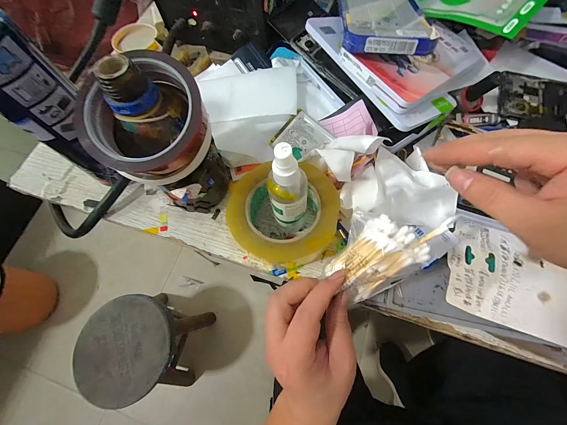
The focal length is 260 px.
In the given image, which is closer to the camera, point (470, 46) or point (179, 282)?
point (470, 46)

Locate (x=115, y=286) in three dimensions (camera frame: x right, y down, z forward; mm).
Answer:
(-709, 312, 1089)

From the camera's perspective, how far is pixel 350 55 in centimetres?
27.9

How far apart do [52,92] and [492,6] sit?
476 mm

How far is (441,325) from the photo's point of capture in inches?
10.80

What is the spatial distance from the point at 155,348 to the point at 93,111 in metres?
0.688

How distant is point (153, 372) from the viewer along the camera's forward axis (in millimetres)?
663

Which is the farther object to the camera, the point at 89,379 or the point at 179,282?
the point at 179,282

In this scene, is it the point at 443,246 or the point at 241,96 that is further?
the point at 241,96

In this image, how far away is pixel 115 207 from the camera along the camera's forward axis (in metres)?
0.346

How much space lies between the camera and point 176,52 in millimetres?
430

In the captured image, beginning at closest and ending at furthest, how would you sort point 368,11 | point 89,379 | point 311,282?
point 311,282, point 368,11, point 89,379

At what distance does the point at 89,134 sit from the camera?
19.4cm

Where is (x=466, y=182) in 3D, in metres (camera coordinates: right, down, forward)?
(0.135, -0.022, 0.190)

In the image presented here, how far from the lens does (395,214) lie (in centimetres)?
29.6

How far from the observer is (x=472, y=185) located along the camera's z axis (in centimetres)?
18.7

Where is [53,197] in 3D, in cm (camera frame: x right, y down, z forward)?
(-32.4, -2.1, 36.4)

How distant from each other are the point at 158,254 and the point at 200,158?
1015 millimetres

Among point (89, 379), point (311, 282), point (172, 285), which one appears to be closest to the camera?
point (311, 282)

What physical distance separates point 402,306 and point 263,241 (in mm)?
166

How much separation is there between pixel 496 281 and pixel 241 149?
327 millimetres

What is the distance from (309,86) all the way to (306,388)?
1.175 ft

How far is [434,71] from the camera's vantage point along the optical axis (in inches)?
11.63
